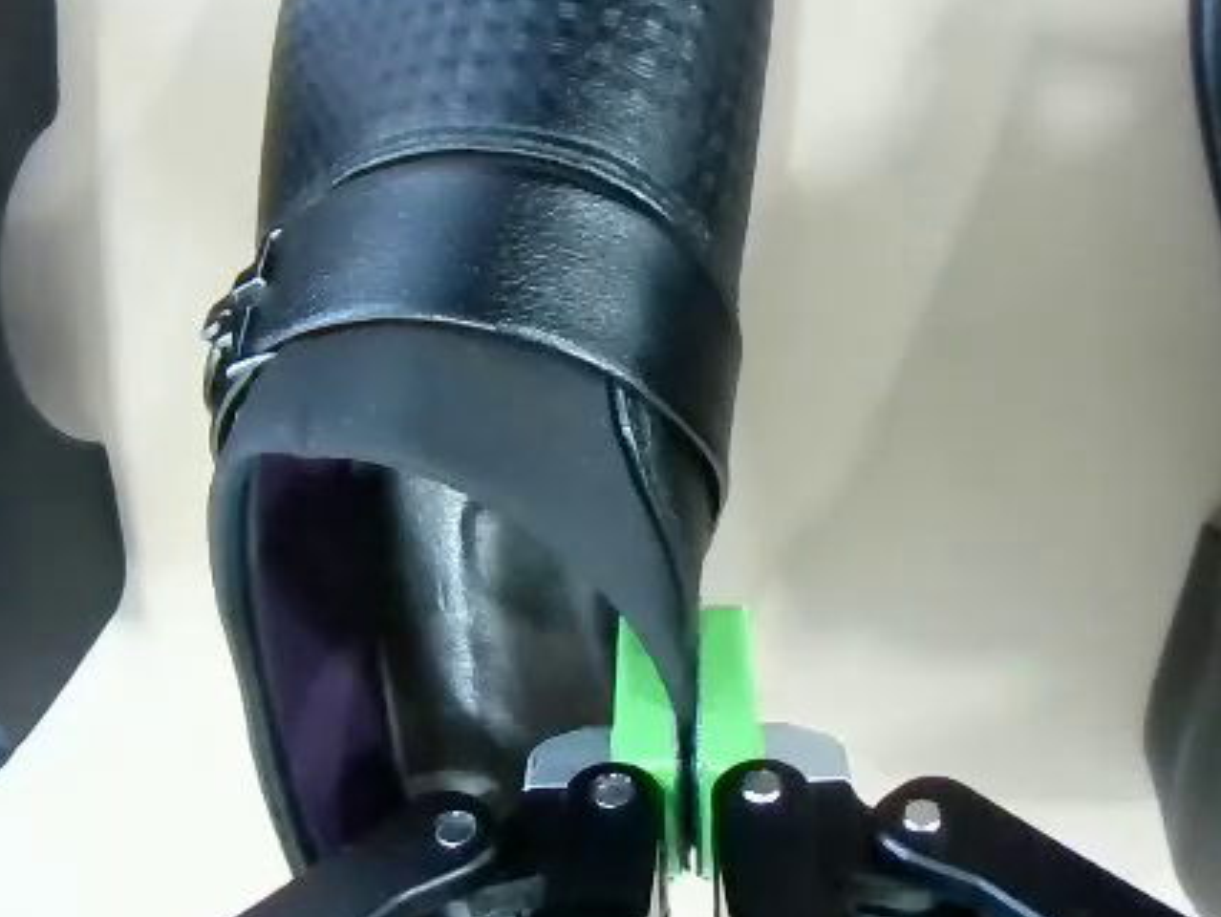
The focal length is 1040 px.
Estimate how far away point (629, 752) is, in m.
0.115
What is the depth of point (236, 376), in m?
0.122
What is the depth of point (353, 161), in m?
0.130
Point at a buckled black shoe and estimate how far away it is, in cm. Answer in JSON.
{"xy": [474, 371], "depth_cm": 11.4}
